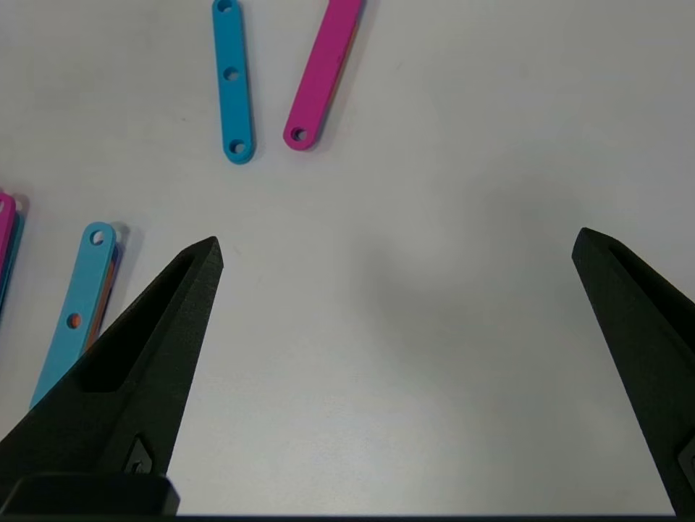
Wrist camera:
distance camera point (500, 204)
approx. 26.4 cm

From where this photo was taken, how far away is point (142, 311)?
approx. 9.8 cm

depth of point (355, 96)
approx. 29.1 cm

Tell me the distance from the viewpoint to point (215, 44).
approx. 30.5 cm

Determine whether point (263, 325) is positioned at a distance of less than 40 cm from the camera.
yes

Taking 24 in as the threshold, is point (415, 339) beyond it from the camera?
no

